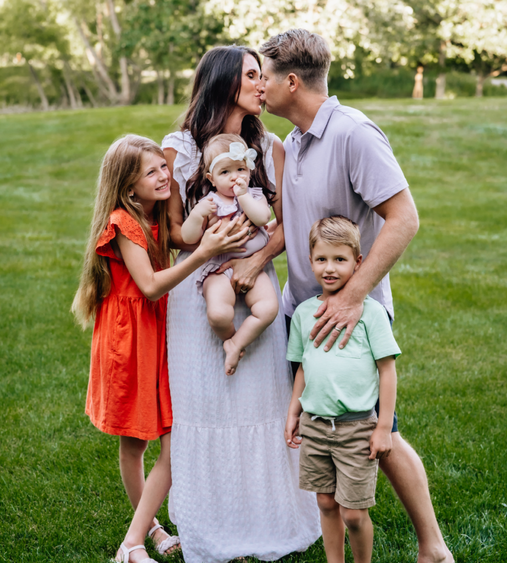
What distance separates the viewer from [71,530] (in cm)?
311

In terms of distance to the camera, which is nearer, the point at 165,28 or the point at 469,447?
the point at 469,447

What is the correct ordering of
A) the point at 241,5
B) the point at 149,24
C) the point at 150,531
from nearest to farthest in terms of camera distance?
1. the point at 150,531
2. the point at 241,5
3. the point at 149,24

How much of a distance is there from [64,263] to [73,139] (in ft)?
33.7

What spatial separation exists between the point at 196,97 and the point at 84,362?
322 centimetres

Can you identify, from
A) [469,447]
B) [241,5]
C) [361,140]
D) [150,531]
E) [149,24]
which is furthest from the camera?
[149,24]

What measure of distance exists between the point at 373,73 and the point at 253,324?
36.0 m

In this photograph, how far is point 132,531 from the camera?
9.34 feet

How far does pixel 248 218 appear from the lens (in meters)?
2.61

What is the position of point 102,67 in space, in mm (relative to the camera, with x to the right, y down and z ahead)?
(-8894, -12620, 35969)

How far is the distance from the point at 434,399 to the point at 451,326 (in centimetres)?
172

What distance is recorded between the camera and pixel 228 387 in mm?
2721

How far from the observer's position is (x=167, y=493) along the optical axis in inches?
115

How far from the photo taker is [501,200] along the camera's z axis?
1188cm

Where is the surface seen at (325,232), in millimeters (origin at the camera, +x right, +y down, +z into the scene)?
(282, -190, 2385)

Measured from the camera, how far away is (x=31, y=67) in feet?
130

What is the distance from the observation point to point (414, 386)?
4773 millimetres

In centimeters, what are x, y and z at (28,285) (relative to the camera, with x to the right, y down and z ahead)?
(-274, 4, 743)

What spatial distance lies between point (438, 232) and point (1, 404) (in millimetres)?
7443

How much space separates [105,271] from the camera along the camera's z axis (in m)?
2.80

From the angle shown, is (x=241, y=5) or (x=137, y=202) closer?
(x=137, y=202)

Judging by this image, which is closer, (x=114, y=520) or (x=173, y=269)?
(x=173, y=269)

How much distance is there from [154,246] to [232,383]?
709 mm
